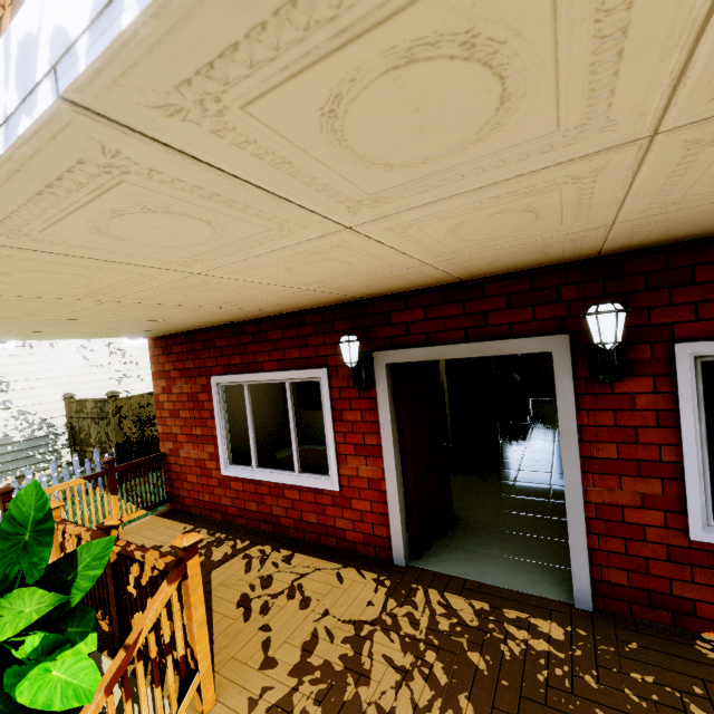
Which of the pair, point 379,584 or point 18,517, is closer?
point 18,517

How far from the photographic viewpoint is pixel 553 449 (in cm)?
681

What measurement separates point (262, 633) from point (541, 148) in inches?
148

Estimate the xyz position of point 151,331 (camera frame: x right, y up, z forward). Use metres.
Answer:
(-2.84, 0.35, 4.92)

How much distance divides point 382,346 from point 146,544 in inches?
162

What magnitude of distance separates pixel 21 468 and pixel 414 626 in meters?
12.7

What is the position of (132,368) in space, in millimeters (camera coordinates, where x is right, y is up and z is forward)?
(-8329, -434, 13227)

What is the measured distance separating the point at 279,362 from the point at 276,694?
3011 mm

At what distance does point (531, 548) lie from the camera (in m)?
3.78

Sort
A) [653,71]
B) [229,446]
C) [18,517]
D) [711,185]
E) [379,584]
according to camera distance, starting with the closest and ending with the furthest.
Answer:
[653,71], [711,185], [18,517], [379,584], [229,446]

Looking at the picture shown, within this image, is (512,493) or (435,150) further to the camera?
(512,493)

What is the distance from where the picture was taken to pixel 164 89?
652 millimetres

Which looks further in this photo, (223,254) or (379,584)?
(379,584)

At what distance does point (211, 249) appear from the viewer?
1.60 metres

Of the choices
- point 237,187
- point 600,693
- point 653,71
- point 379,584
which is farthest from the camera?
point 379,584

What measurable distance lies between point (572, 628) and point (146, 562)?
325 centimetres

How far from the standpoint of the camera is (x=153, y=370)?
19.0 ft

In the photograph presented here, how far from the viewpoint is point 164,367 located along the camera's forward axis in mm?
5625

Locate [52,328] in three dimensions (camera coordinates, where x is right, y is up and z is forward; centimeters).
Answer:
(-307, 29, 361)

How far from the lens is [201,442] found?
530 centimetres

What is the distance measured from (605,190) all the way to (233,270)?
178 cm

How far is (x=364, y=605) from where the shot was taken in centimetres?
320

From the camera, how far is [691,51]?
0.71m
